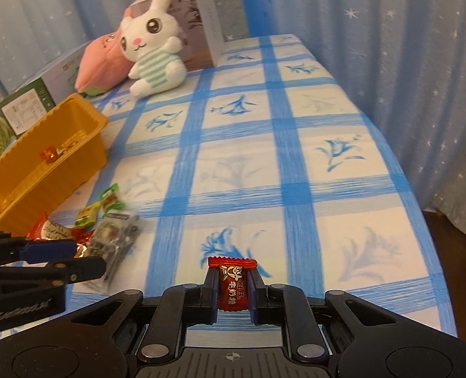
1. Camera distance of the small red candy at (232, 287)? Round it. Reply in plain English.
It's roughly 13 cm from the lens.
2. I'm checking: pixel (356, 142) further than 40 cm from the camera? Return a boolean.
False
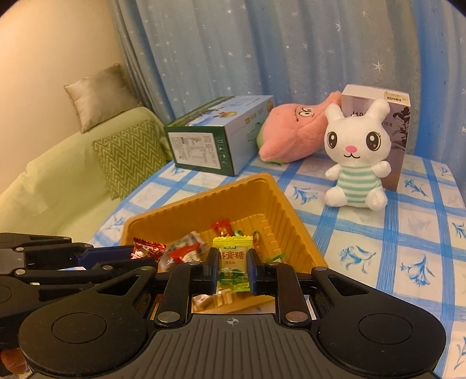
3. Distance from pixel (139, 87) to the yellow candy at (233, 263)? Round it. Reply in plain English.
Best guess: 152 cm.
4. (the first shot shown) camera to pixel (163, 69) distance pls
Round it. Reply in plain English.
About 42 cm.
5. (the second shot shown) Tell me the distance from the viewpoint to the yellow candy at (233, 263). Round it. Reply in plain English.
That's 14 cm.
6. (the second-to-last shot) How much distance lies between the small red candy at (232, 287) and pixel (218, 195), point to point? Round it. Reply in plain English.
It comes to 15 cm.
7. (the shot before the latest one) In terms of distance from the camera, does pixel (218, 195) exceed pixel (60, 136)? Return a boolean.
False
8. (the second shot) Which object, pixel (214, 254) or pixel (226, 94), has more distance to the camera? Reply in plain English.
Farther: pixel (226, 94)
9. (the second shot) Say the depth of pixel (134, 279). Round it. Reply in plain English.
Pixel (134, 279) sits about 8 cm away.
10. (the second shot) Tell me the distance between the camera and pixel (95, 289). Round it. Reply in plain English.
6 cm or so.
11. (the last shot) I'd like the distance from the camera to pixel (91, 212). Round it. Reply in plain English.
Maybe 116 cm.
